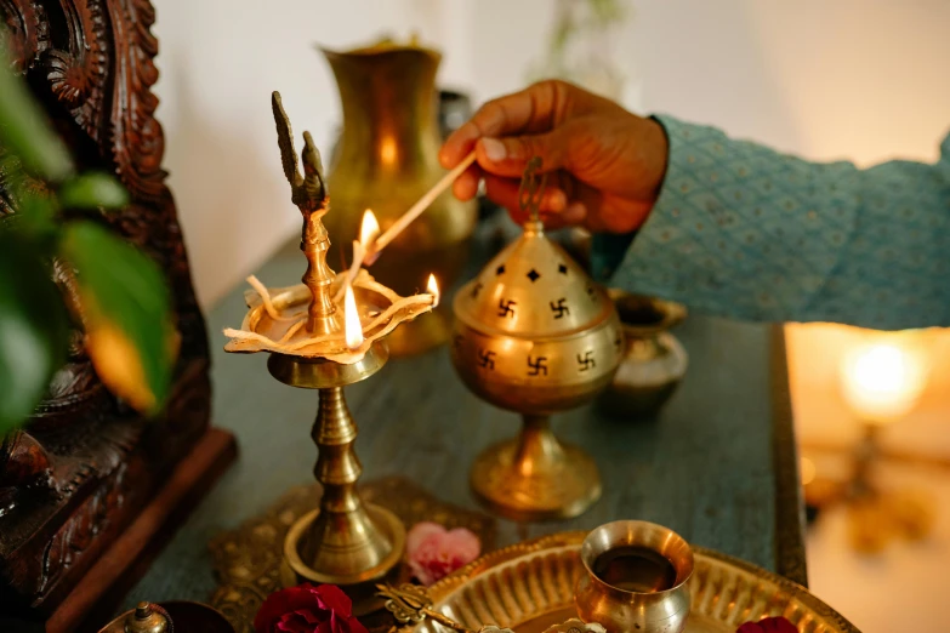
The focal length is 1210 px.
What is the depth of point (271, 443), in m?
0.748
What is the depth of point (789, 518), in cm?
67.6
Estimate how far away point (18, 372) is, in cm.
40.4
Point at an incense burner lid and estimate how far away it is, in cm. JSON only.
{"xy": [533, 292], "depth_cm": 64.7}
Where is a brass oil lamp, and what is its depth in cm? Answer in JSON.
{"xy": [330, 361], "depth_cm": 55.6}
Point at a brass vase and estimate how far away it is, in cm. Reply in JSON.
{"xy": [397, 176], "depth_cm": 79.6}
